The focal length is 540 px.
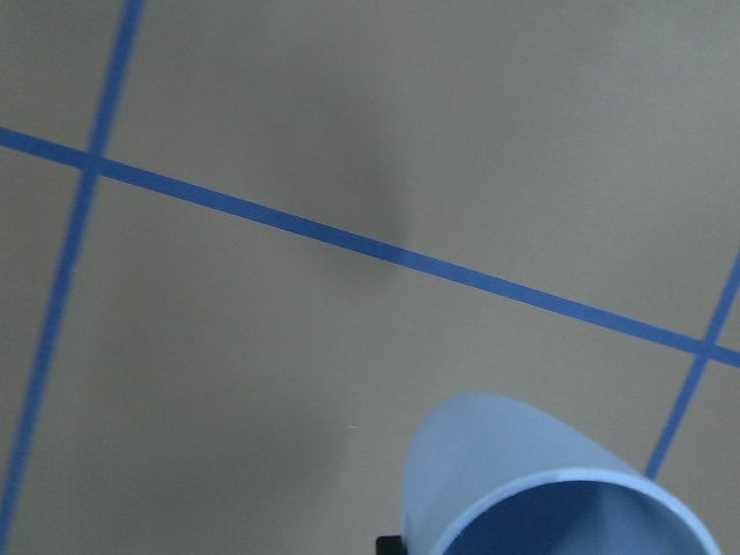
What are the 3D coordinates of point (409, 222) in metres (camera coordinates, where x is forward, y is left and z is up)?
(0.325, -0.024, 0.035)

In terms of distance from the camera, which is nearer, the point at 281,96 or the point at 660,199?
the point at 281,96

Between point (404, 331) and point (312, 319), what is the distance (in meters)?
0.06

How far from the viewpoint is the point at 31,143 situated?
11.83 inches

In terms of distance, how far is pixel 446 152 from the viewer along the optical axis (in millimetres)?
320

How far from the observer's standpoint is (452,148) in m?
0.32

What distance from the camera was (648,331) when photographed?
1.150 ft

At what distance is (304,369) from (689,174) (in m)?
0.27

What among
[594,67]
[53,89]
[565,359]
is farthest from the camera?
[565,359]

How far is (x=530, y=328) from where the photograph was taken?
0.34m

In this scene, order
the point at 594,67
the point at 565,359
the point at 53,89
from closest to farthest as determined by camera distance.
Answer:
the point at 53,89, the point at 594,67, the point at 565,359

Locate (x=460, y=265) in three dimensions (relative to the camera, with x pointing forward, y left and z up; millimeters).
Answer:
(333, -56, 9)

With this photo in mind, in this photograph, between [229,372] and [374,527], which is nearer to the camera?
[229,372]

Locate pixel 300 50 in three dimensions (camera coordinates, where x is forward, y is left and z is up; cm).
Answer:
(30.3, 4.0, 13.0)

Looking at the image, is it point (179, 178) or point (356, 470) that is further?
point (356, 470)

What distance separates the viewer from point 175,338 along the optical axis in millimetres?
327

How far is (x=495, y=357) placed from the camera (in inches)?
13.60

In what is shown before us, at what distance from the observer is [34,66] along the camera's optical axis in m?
0.29

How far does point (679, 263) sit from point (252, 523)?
1.061ft

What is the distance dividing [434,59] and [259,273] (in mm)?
161

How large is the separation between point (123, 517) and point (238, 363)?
128 mm

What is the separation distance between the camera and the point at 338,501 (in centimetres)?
35.5

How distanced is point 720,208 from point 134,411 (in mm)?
389
